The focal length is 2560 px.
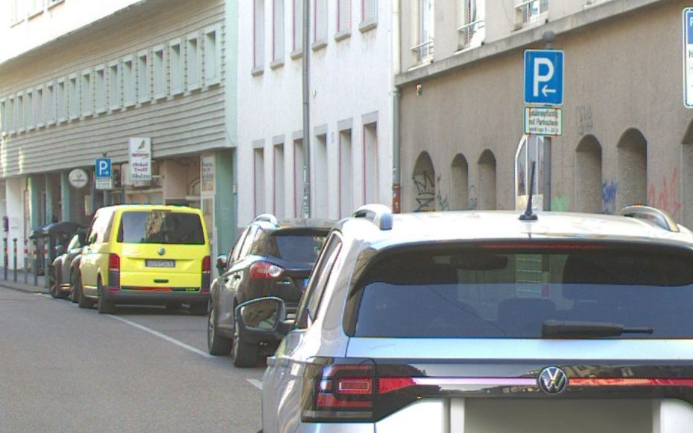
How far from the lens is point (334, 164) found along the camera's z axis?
43.9 metres

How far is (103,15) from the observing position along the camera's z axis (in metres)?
70.4

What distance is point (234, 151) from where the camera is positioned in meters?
55.7

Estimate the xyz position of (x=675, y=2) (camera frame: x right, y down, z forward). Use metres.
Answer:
(2.90, -1.88, 22.62)

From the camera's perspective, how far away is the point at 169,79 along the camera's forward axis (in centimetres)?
6062

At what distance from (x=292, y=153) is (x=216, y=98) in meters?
7.06

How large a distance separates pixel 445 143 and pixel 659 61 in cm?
1137

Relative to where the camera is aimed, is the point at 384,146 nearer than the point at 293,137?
Yes

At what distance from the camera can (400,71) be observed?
125ft

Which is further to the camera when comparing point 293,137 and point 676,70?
point 293,137

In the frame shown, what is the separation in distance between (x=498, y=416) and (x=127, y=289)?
3612 cm

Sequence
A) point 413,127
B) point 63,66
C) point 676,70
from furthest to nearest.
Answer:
1. point 63,66
2. point 413,127
3. point 676,70

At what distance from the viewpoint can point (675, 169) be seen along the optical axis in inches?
911

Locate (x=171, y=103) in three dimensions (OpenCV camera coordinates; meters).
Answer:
(-4.12, -2.62, 60.25)

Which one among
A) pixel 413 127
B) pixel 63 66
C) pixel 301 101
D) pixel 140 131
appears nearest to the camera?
pixel 413 127

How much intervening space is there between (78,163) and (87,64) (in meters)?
3.13

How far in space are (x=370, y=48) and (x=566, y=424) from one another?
3282 cm

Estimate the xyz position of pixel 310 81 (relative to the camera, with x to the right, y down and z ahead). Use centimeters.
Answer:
(-66, -242, 4652)

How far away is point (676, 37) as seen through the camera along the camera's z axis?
76.0ft

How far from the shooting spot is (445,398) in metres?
7.95

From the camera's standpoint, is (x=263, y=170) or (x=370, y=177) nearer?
(x=370, y=177)

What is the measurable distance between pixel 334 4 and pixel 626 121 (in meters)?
19.4

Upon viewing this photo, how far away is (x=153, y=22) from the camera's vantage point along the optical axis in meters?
62.2
